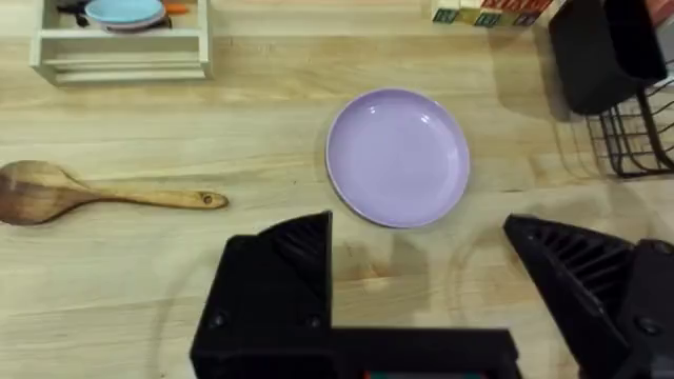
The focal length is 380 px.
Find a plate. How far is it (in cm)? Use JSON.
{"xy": [398, 156], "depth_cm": 48.0}
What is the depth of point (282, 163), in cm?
46.2
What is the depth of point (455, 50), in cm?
53.4
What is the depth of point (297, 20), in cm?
51.3
